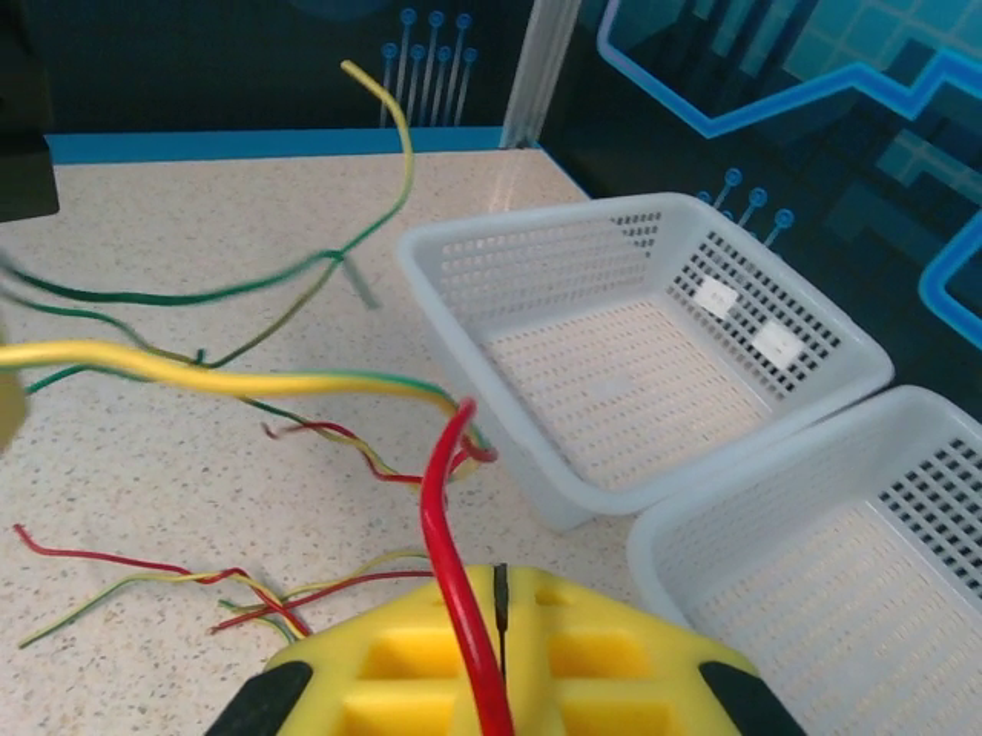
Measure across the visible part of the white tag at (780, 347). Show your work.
Actual size ≈ 4.1 cm
Edge pixels: (760, 330), (795, 359)
Size in pixels = √((795 - 760)² + (359 - 330)²) = 45 px
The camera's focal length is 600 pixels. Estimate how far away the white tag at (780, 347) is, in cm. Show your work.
Depth = focal length · actual size / size in pixels = 600 · 4.1 / 45 = 54.7 cm
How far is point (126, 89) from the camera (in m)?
0.62
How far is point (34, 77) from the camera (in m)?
0.12
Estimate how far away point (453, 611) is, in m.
0.07
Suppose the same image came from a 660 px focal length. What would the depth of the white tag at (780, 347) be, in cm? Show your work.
Depth = focal length · actual size / size in pixels = 660 · 4.1 / 45 = 60.1 cm
